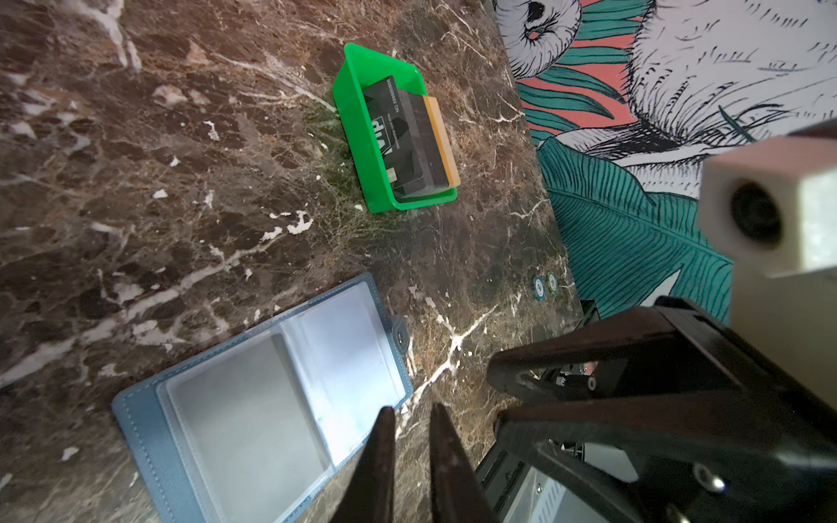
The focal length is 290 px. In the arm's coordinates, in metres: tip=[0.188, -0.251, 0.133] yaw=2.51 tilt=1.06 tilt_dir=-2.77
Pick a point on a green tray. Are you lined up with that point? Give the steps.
Green tray: at (367, 66)
Spot straight below the gripper: (273, 400)
Gap right in the image ≈ 0.032 m
Gap up in the image ≈ 0.248 m
Image right, in the arm's axes = (cos(yaw), sin(yaw)) = (cos(2.51), sin(2.51)) = (-0.807, 0.590)
Image up, in the arm's axes = (-sin(yaw), cos(yaw)) = (-0.590, -0.807)
Move = gap right × image right + gap up × image up = 0.032 × (-0.807, 0.590) + 0.248 × (-0.590, -0.807) = (-0.172, -0.181) m
Goal = tip + move = (0.188, -0.251) + (-0.172, -0.181) = (0.016, -0.432) m
Length of the move = √((-0.172)² + (-0.181)²) = 0.250 m
Lined up (within 0.02 m)? 0.250 ≥ 0.02, so no
